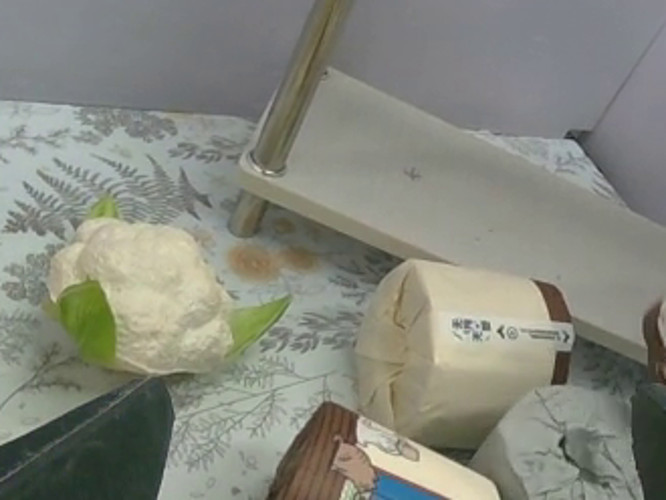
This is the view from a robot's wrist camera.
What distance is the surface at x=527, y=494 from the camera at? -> 41 centimetres
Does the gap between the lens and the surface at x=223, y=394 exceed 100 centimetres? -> nope
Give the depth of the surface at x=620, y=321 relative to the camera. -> 62 centimetres
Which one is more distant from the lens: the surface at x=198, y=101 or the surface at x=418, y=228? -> the surface at x=198, y=101
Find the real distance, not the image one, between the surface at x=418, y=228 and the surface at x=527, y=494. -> 25 centimetres
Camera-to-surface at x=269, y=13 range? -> 70 centimetres
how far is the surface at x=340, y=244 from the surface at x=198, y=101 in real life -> 19 centimetres
